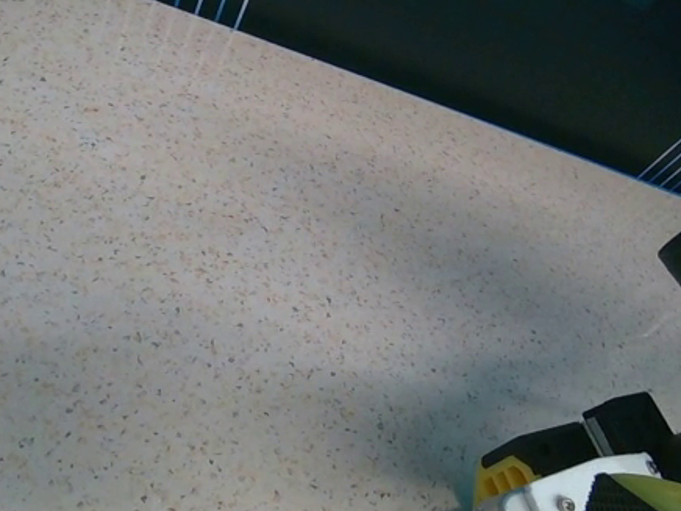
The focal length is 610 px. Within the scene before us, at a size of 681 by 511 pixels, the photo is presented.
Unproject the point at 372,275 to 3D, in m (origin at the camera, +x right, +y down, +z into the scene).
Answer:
(0.021, 0.014, 0.415)

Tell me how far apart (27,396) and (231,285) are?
13.0cm

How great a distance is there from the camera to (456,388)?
38.8 centimetres

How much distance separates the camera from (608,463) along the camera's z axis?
234mm

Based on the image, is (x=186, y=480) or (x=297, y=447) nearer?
(x=186, y=480)

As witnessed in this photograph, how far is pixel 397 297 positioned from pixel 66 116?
9.61 inches

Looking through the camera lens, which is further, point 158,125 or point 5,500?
point 158,125

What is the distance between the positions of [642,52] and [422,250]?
343 millimetres

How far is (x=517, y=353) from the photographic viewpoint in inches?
17.19

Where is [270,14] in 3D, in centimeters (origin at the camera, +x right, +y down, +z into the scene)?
(-6.3, -21.4, 54.6)

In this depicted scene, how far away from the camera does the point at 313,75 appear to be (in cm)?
53.5

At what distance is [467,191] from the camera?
53.7cm

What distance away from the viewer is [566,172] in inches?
25.47

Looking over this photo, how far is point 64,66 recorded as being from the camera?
39.8cm

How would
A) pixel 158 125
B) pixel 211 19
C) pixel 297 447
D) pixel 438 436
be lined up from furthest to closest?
1. pixel 211 19
2. pixel 158 125
3. pixel 438 436
4. pixel 297 447

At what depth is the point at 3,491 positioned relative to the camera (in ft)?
0.76

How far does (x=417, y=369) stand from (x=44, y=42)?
1.087 ft

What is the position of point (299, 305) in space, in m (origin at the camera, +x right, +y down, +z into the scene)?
(-0.026, 0.030, 0.368)

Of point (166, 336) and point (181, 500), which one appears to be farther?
point (166, 336)

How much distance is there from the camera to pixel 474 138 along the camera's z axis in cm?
60.0

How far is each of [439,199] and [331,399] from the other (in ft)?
0.75

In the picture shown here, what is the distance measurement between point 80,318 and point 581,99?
559mm

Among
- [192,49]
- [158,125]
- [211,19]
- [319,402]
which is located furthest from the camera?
[211,19]
